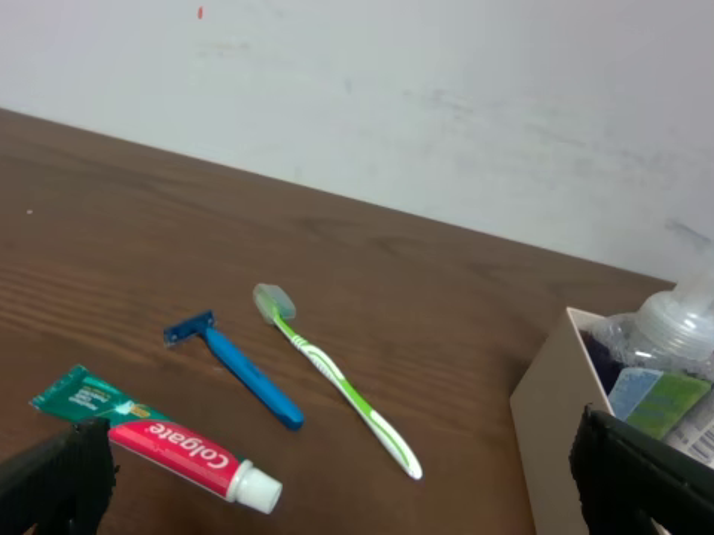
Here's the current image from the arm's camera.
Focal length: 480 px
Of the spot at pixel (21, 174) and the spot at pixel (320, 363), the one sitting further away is the spot at pixel (21, 174).
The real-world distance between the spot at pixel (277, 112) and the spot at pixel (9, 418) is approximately 433 millimeters.
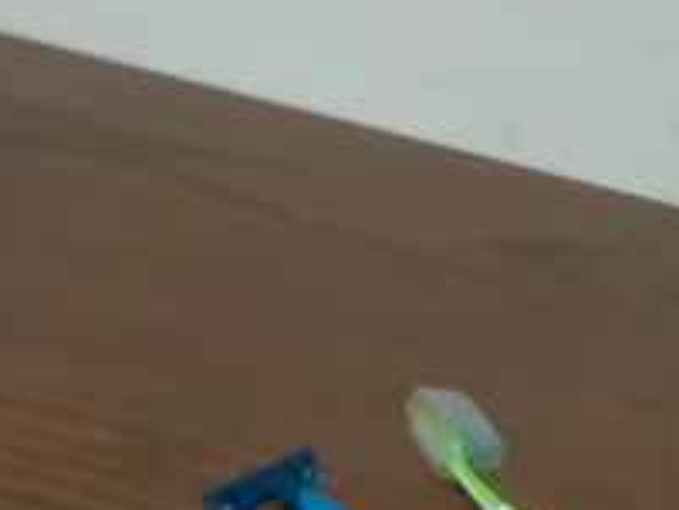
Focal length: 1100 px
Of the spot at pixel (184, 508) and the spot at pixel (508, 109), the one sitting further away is the spot at pixel (508, 109).
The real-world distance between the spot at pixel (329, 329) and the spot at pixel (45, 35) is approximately 316 millimeters.
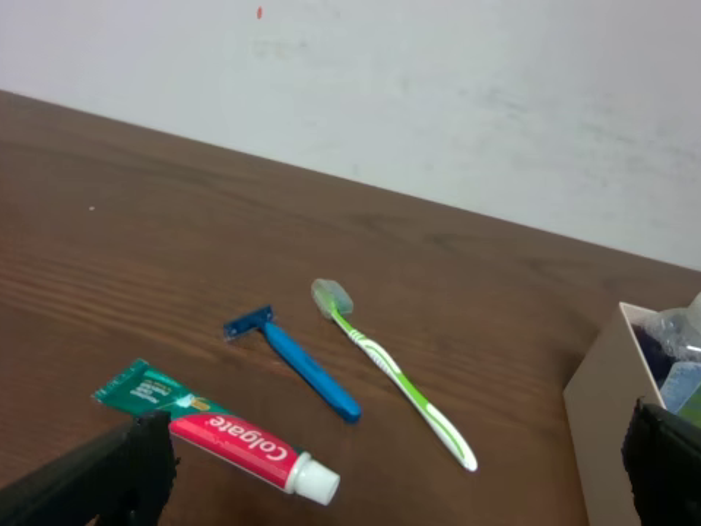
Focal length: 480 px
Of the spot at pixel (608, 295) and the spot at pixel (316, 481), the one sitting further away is the spot at pixel (608, 295).
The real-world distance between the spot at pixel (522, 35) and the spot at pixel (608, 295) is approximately 302 millimeters.
